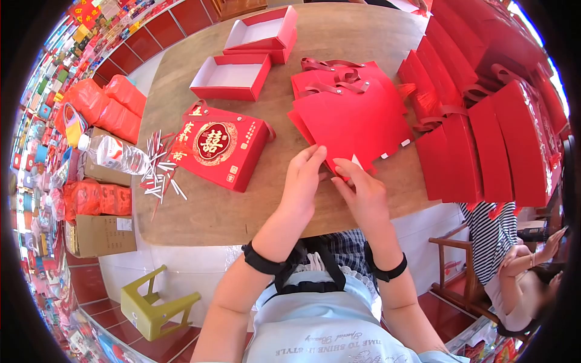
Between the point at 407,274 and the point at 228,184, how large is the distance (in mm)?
362

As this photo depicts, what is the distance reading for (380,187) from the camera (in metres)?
0.235

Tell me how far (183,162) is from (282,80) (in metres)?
0.292

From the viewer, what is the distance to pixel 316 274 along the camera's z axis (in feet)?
1.204

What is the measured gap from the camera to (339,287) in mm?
340

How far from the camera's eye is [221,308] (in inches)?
9.51

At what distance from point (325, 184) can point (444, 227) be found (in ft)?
4.123

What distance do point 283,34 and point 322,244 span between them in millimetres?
510

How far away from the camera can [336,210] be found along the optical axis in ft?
1.093

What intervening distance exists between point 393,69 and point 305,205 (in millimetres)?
451

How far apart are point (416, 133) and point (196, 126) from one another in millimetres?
479

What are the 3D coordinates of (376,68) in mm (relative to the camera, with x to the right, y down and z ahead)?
(213, -295, 373)

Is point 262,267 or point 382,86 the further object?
point 382,86

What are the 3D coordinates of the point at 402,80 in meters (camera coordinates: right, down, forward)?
(0.285, -0.270, 0.367)

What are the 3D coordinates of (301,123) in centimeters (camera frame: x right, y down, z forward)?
(1.6, -10.6, 31.5)

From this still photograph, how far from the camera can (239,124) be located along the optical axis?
12.42 inches

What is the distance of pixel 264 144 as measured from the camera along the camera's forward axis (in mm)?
361

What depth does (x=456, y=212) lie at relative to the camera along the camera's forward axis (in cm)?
99.0

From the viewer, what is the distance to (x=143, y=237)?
1.181ft
